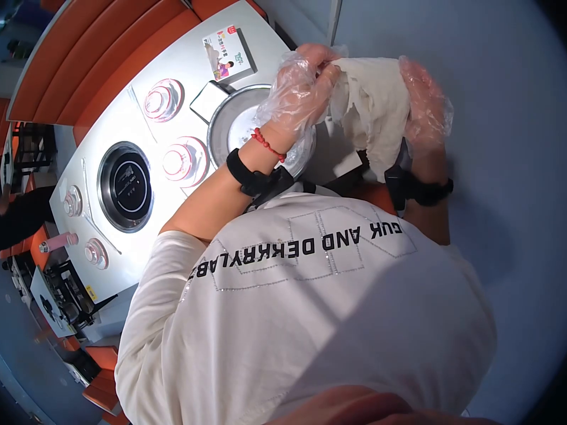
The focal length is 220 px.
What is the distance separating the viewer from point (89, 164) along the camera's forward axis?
701 millimetres

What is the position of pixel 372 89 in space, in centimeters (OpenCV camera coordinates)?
(11.2, -14.9, 22.1)

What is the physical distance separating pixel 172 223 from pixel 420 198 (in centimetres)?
36.2

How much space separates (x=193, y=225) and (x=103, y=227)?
2.829ft

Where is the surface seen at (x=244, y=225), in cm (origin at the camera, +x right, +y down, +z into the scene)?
(-3.9, 1.3, 21.5)

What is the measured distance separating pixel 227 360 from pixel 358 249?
14.0 cm

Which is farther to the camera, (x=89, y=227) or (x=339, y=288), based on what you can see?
(x=89, y=227)

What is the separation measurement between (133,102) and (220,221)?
74.8 cm

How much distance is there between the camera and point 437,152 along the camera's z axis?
0.22m

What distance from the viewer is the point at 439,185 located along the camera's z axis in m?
0.25

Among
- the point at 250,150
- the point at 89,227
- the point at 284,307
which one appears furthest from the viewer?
the point at 89,227

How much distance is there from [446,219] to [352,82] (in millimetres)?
253

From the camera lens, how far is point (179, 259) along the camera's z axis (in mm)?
234

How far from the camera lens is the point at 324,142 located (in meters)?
0.61

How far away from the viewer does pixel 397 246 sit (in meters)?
0.18

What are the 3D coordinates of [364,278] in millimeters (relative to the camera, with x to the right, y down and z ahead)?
(67, 54, 166)

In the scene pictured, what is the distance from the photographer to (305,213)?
216 millimetres

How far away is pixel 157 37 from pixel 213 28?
778 mm

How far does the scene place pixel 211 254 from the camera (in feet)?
0.65

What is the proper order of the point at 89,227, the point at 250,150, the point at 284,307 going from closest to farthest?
1. the point at 284,307
2. the point at 250,150
3. the point at 89,227

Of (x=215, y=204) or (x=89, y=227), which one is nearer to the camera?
(x=215, y=204)

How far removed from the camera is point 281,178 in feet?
1.04
